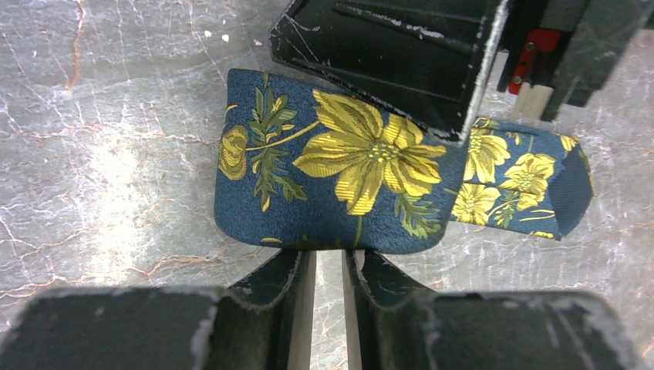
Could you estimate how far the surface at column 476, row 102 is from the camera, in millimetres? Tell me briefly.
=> It's 81 millimetres away.
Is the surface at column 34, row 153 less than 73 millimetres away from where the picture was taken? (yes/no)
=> No
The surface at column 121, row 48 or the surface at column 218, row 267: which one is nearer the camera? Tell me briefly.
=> The closer one is the surface at column 121, row 48.
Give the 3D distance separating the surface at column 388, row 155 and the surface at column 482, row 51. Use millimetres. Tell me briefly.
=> Just about 38 millimetres.
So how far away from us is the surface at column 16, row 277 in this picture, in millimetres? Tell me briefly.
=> Approximately 128 millimetres.
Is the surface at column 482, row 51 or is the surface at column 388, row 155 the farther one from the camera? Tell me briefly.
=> The surface at column 388, row 155 is deeper.
